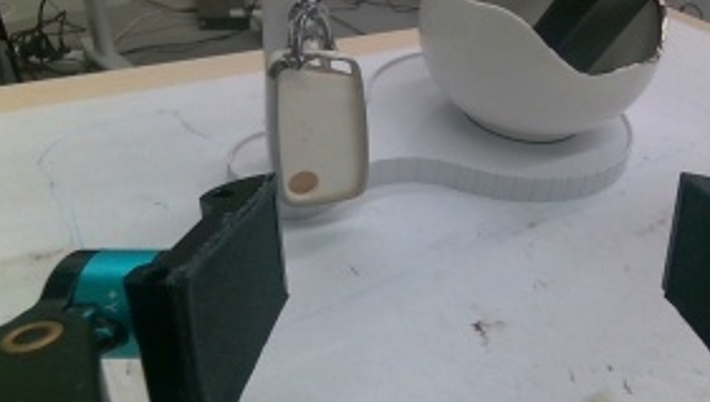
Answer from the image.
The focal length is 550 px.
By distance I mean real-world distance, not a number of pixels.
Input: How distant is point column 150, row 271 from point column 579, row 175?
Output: 0.255 m
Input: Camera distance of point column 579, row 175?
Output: 0.282 m
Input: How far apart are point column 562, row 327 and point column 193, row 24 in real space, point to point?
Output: 2.136 m
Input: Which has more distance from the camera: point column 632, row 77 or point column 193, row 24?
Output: Point column 193, row 24
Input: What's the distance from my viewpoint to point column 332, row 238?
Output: 0.252 m
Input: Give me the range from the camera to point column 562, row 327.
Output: 0.215 m
